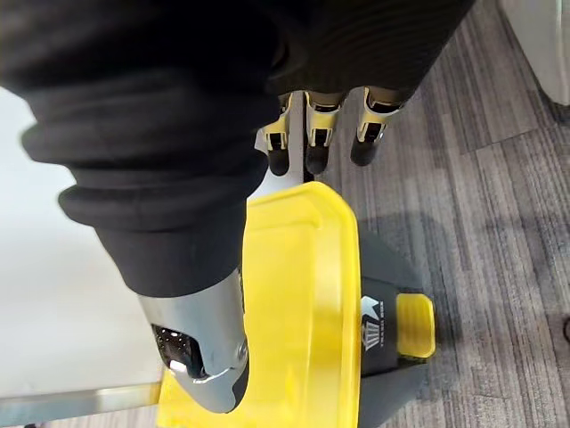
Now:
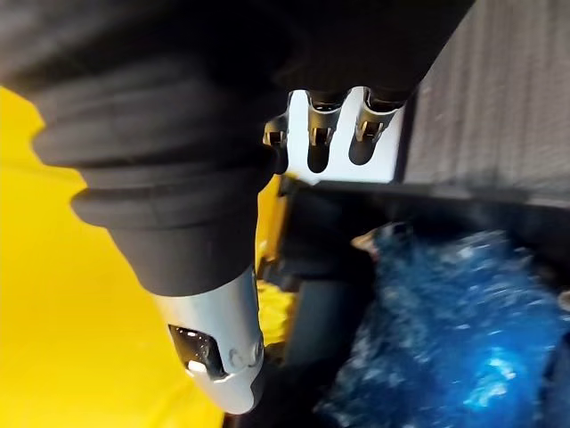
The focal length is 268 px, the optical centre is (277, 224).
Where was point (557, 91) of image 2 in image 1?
[405, 145]
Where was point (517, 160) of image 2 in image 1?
[391, 192]
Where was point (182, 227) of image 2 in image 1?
on the gripper
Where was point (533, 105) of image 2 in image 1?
[393, 157]
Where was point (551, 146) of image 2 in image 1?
[408, 179]
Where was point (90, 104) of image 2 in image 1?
on the gripper
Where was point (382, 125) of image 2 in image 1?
on the gripper
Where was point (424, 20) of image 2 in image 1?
on the gripper
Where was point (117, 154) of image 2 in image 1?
on the gripper
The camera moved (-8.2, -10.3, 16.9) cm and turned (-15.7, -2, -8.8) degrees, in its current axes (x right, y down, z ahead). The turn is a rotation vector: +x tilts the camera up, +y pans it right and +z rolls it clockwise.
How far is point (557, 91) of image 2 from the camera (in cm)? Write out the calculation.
Same point in image 1: (405, 145)
Lens distortion: too large to triangulate
Estimated depth: about 44.3 cm
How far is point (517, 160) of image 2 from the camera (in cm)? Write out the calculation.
Same point in image 1: (391, 192)
Lens distortion: small
With the camera's turn undone = (391, 192) rotated by (15.7, 2, 8.8) degrees = (420, 133)
Disparity in x = 420 - 517 = -97 px
Pixels from centre = 420 - 277 = 143 px
Depth = (focal length * move right - pixels from centre * move ahead) / disparity = (268 * (-8.2) - 143 * 16.9) / (-97) = (-2197.6 - 2416.7) / (-97) = -4614.3 / (-97) = 47.6 cm
